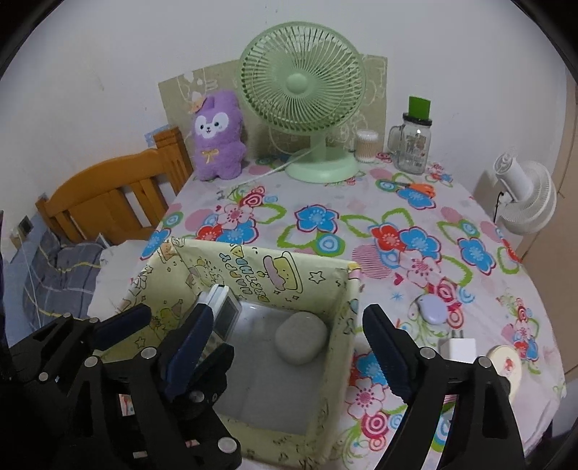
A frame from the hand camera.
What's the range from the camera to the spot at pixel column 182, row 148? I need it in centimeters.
52.3 centimeters.
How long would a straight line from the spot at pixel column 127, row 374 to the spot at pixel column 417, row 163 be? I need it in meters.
0.573 meters.
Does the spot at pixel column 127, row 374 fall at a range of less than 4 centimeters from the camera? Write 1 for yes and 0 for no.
0
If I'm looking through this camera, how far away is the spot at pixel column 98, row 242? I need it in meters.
0.682 meters.
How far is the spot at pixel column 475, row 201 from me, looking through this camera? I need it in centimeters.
36.6 centimeters.
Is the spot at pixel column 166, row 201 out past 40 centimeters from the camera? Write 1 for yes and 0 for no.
1
